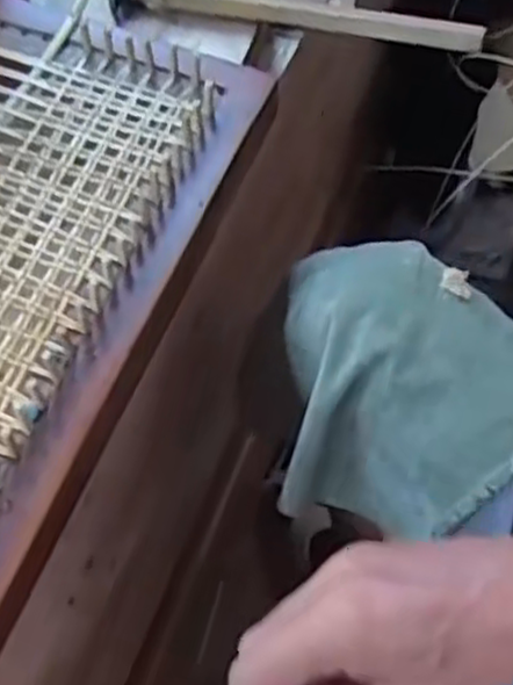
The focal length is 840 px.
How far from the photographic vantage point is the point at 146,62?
1.760 ft

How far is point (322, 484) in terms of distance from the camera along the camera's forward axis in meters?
0.57

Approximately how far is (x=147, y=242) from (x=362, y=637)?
10.25 inches

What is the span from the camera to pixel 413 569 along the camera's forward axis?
1.038 ft

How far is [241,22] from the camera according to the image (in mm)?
617

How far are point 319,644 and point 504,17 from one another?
1.35 m

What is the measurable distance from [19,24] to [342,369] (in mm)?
311

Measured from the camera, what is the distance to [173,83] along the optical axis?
53.3 cm

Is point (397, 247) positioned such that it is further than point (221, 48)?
No

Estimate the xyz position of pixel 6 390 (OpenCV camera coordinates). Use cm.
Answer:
(-12.6, 2.5, 42.5)

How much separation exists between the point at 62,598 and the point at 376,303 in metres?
0.26

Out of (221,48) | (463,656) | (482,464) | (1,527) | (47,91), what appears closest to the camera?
(463,656)

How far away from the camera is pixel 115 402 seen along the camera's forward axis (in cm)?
43.7

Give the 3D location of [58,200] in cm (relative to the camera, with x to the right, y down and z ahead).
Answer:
(-11.3, -8.1, 48.7)

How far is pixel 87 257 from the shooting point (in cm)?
46.5

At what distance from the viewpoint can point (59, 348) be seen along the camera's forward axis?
0.43m

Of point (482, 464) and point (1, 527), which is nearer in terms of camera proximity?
point (1, 527)

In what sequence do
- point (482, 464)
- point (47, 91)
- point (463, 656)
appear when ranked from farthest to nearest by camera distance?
point (47, 91), point (482, 464), point (463, 656)

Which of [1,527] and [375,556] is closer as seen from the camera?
[375,556]

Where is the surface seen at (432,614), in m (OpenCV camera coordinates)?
(0.064, 0.099, 0.303)

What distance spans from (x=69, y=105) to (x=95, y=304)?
15.0 cm

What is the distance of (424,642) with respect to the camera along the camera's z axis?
30.0 cm

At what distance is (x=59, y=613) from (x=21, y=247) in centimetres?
22.4
